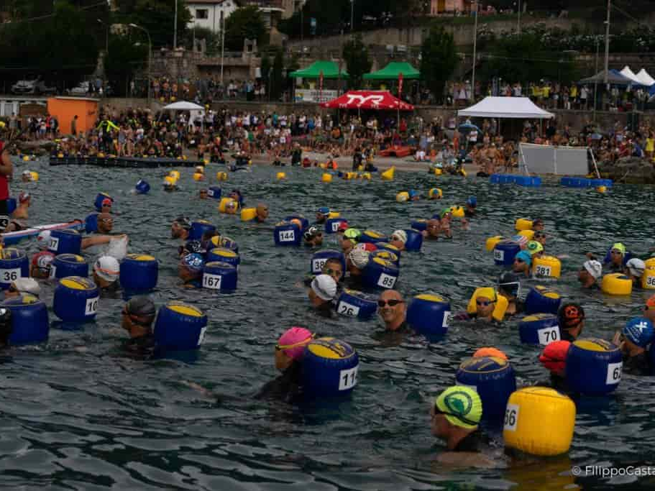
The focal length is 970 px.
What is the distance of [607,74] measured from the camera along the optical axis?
54037 mm

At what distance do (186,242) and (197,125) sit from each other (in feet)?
127

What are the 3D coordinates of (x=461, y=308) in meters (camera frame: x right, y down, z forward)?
(2.35, 1.09, 16.95)

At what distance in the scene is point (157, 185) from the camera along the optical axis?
1489 inches

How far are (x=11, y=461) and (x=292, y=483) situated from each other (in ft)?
8.51

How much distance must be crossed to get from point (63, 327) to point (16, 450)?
4.47 m

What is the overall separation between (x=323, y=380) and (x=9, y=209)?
17377 millimetres

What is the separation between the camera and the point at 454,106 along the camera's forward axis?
2351 inches

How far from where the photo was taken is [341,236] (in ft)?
71.1

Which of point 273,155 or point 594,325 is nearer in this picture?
point 594,325

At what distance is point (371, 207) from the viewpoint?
3278 centimetres

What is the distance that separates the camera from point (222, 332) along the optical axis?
14.3m

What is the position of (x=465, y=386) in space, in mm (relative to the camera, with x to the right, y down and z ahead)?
(1353, 1381, 9501)

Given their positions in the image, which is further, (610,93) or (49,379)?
(610,93)

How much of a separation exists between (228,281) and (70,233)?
13.7 ft

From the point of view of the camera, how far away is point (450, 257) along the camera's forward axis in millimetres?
22501

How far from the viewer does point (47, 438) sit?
9.54 meters

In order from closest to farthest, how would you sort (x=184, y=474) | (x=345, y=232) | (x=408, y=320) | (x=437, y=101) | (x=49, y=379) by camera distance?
(x=184, y=474) < (x=49, y=379) < (x=408, y=320) < (x=345, y=232) < (x=437, y=101)

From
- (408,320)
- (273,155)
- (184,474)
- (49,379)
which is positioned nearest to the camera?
(184,474)

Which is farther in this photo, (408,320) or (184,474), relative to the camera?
(408,320)

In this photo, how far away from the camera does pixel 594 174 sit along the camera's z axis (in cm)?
4522

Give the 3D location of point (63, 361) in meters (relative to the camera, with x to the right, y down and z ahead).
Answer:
(-3.29, 1.44, 12.07)

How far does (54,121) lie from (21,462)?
51834 millimetres
